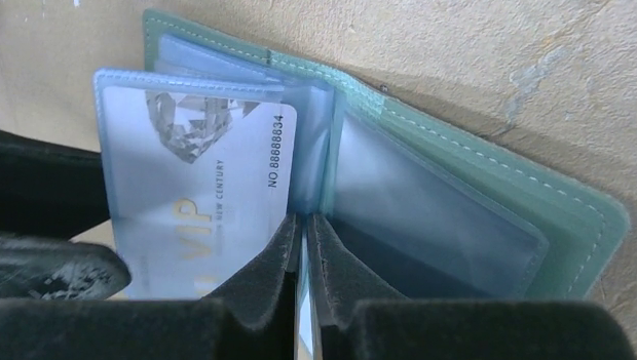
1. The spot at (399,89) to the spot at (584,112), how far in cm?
4.4 cm
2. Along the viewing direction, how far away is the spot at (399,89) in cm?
12.0 cm
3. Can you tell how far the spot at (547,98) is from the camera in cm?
10.1 cm
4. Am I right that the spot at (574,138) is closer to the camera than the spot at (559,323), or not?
no
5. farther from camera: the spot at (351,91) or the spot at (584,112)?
the spot at (351,91)
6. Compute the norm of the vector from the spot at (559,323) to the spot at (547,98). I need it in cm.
8.0 cm
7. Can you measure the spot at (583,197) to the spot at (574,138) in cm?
1.4 cm
